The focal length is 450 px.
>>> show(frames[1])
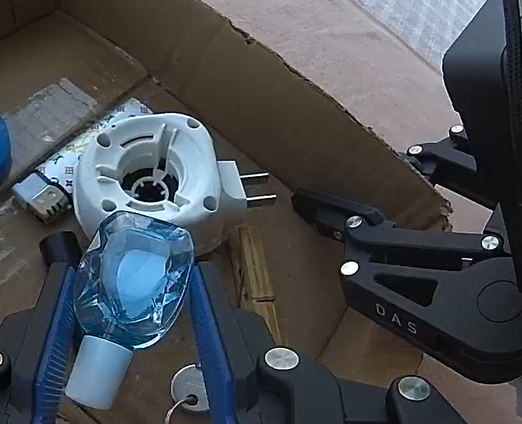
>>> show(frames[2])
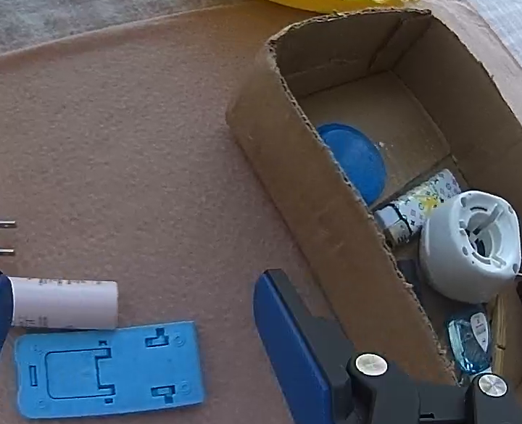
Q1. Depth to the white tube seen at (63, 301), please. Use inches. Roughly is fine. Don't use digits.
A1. six inches

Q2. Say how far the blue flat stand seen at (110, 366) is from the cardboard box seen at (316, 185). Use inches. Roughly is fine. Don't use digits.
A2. four inches

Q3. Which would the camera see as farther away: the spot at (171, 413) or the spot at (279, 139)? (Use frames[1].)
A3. the spot at (279, 139)

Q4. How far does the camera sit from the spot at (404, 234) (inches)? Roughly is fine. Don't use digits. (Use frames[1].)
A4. seven inches

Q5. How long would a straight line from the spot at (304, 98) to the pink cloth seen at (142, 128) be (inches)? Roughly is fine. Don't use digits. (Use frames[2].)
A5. four inches

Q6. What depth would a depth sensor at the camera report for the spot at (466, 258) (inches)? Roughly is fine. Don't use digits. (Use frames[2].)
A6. eight inches

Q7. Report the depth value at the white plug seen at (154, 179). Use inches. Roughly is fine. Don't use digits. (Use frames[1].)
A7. seven inches

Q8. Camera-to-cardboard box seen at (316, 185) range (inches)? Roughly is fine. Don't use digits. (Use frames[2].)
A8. seven inches

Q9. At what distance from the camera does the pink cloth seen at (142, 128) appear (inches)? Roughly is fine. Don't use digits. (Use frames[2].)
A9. nine inches

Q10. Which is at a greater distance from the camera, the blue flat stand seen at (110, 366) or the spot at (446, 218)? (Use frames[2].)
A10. the spot at (446, 218)

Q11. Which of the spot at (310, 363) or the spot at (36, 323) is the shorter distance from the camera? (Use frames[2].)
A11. the spot at (310, 363)

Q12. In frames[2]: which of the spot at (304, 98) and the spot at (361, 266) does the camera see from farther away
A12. the spot at (304, 98)

